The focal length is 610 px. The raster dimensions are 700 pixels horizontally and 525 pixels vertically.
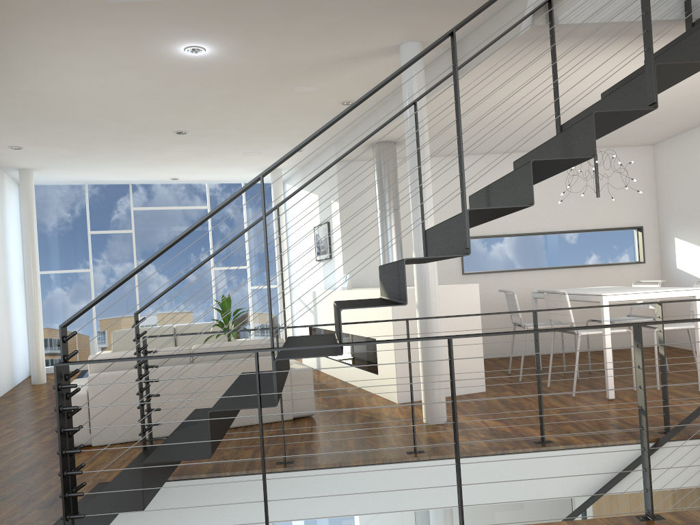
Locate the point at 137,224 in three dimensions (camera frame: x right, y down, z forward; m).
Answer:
(-2.84, -0.72, 8.12)

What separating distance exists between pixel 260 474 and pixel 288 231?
19.2 ft

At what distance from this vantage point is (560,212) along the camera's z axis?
6580 millimetres

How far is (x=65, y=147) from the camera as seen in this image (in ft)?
19.4

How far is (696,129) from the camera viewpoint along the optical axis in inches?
232

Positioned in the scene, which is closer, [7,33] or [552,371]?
[7,33]

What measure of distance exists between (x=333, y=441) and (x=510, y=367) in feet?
8.12

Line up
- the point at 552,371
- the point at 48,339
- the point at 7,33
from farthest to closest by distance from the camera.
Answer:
the point at 48,339 > the point at 552,371 > the point at 7,33

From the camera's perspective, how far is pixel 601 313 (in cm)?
417

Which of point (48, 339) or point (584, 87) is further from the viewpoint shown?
point (48, 339)

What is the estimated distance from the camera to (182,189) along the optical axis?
832cm

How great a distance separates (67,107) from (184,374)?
2.37m

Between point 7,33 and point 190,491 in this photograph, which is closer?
point 190,491

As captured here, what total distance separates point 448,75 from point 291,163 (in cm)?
446

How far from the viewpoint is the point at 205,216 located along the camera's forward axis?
85.1 inches

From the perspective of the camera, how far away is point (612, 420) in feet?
11.9

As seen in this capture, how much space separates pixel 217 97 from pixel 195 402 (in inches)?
91.2

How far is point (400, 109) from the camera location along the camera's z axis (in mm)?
4815

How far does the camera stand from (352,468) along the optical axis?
10.2 feet

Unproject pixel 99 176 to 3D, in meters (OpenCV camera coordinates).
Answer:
(-3.07, -1.25, 7.42)

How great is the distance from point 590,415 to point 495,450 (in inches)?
37.4

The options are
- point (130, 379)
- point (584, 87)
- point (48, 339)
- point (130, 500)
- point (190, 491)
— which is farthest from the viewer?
point (48, 339)

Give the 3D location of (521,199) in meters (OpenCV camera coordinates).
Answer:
(0.66, -0.31, 2.34)
